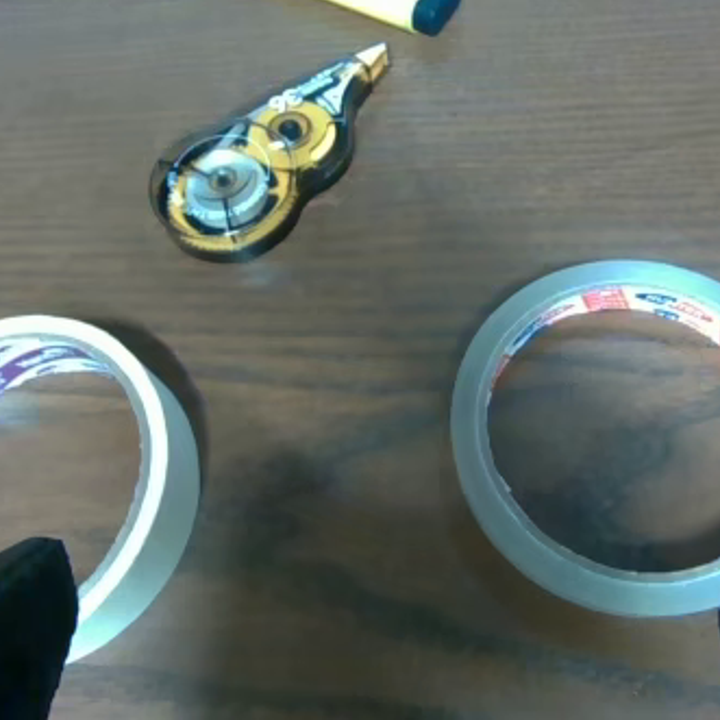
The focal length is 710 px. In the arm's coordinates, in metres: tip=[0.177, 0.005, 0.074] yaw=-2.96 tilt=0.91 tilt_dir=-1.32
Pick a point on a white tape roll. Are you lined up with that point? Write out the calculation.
White tape roll: pixel (7, 351)
Going straight down, the gripper lands at: (419, 620)
Offset right in the picture: about -0.115 m
Offset up in the picture: about 0.069 m
Picture right, in the arm's axes = (cos(yaw), sin(yaw)) = (cos(-2.96), sin(-2.96)) = (-0.984, -0.181)
Picture up, in the arm's axes = (-sin(yaw), cos(yaw)) = (0.181, -0.984)
Move = offset right * picture right + offset up * picture up = -0.115 * (-0.984, -0.181) + 0.069 * (0.181, -0.984) = (0.126, -0.047) m
New position = tip + move = (0.177, 0.005) + (0.126, -0.047) = (0.303, -0.042) m
Distance to move = sqrt(0.126^2 + (-0.047)^2) = 0.134 m
Lined up (within 0.02 m)? 0.134 >= 0.02, so no
